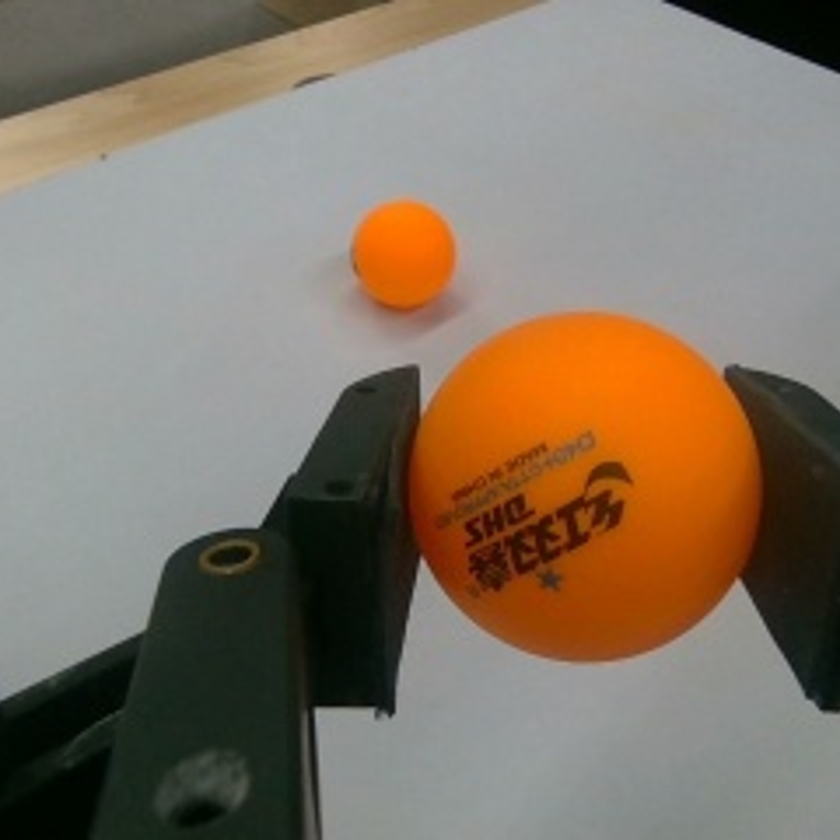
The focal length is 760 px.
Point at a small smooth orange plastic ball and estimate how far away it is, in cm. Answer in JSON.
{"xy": [582, 491], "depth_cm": 8.1}
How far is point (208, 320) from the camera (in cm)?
29.0
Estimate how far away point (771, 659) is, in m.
0.22
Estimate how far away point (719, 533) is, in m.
0.09
